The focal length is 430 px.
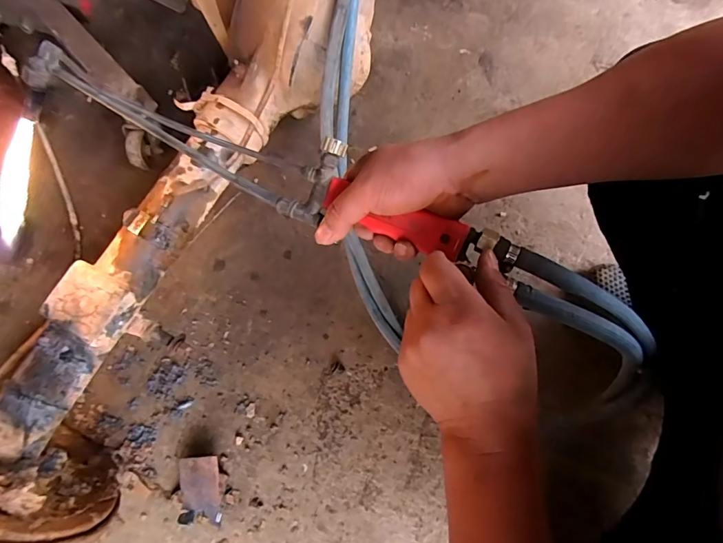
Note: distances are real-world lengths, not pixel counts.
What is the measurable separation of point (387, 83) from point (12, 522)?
32.37 inches

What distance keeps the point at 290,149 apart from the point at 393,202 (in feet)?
1.680

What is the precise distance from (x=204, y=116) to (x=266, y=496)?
55.3 cm

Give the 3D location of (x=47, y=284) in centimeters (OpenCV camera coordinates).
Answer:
(-53.9, 2.2, 73.4)

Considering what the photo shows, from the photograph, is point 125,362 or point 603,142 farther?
point 125,362

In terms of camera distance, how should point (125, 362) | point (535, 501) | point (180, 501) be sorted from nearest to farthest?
point (535, 501), point (180, 501), point (125, 362)

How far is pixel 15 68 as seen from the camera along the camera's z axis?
829 millimetres

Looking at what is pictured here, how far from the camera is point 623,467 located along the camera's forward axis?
61.3cm

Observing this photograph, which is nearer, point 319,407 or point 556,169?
point 556,169

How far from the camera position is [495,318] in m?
0.276

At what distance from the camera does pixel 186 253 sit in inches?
29.28

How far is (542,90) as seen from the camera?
0.776 metres

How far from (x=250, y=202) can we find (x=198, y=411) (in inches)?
14.11

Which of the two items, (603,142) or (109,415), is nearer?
(603,142)

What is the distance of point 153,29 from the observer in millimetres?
856

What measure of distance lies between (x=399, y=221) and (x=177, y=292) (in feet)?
1.695

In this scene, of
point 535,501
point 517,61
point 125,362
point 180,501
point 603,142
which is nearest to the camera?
point 535,501

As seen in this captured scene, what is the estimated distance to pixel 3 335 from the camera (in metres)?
0.711

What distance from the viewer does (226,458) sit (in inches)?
25.67

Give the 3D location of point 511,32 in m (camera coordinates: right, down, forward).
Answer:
(0.288, -0.458, 0.819)

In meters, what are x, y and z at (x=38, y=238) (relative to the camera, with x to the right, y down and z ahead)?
(-0.573, -0.059, 0.757)

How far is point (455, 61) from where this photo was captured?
81.7 cm

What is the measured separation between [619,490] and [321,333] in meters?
0.486
